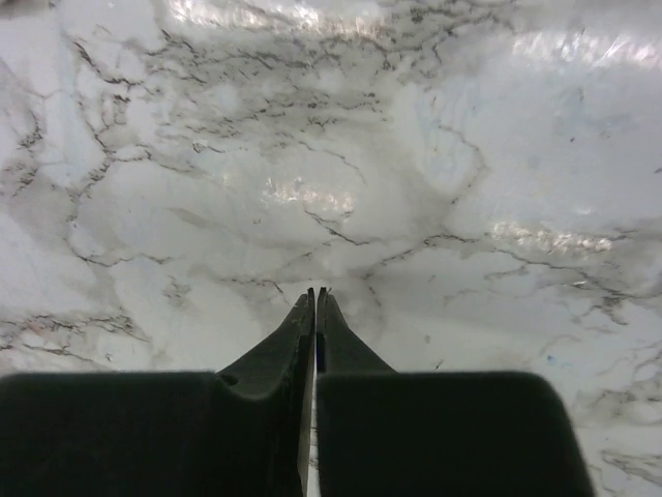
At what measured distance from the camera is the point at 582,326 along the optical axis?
0.514ft

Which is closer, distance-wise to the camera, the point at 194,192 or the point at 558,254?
the point at 558,254

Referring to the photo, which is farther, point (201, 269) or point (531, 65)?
point (201, 269)

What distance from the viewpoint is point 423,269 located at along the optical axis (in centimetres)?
16.3

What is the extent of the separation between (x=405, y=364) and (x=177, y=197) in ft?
0.411

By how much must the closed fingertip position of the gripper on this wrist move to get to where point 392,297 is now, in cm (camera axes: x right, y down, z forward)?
(3.1, 0.0, 2.2)

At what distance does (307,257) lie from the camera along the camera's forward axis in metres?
0.173

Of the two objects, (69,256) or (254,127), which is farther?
(69,256)

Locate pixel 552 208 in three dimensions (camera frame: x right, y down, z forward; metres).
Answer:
(0.077, -0.015, 0.143)

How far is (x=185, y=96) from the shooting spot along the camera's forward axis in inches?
6.21

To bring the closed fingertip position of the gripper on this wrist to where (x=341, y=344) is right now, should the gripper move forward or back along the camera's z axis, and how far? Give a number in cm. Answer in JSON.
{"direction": "back", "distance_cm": 5.3}

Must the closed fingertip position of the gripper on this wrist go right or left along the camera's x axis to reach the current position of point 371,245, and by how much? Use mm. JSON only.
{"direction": "right", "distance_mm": 21}

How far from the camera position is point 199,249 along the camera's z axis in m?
0.184

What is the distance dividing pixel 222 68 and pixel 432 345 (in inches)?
5.49

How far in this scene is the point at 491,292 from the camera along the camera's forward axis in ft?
0.525

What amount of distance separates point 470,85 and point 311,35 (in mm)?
56

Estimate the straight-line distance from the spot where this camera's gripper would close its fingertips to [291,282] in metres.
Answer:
0.034

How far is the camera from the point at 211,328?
0.659 ft

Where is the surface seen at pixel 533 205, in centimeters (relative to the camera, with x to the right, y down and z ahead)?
(7.1, -1.6, 14.4)

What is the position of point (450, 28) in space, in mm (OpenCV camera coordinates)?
(37, -71, 129)

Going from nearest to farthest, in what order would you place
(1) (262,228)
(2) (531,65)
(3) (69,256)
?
(2) (531,65) < (1) (262,228) < (3) (69,256)

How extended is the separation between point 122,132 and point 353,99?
0.100 metres

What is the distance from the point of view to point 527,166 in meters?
0.139

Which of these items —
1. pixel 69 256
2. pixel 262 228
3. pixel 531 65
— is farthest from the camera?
pixel 69 256

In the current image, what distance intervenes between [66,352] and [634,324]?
11.16 inches

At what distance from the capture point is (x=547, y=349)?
164mm

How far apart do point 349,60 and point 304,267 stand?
83 mm
